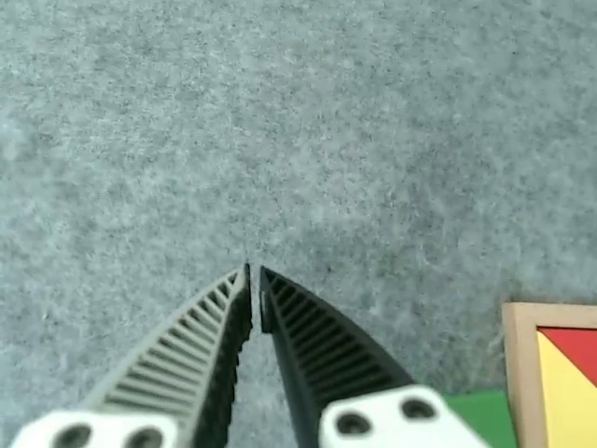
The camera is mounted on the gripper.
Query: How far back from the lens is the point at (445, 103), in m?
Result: Approx. 0.216 meters
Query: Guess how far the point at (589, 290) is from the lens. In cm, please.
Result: Approx. 19.6 centimeters
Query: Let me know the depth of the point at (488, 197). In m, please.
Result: Approx. 0.205 meters
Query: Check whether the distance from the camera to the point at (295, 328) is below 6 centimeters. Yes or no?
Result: No
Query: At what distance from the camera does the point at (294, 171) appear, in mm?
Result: Approx. 202 millimeters
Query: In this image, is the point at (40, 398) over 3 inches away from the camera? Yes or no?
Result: Yes
